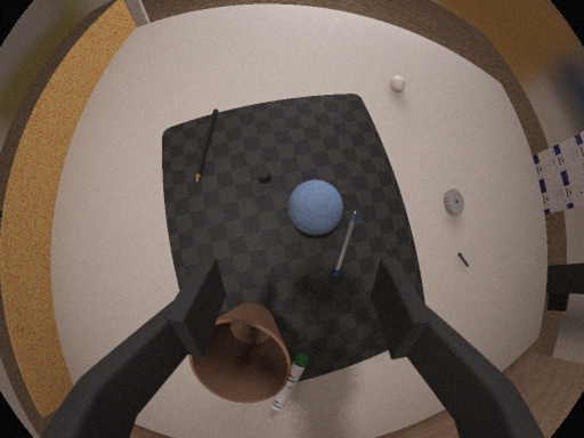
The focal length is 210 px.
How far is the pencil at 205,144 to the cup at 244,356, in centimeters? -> 29.5 centimeters
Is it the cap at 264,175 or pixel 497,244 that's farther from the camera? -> pixel 497,244
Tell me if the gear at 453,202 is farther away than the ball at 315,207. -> yes
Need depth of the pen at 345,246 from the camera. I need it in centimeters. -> 27.4 centimeters
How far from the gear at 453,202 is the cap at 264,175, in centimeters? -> 32.4 centimeters
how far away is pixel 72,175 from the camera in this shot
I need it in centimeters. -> 26.1 centimeters
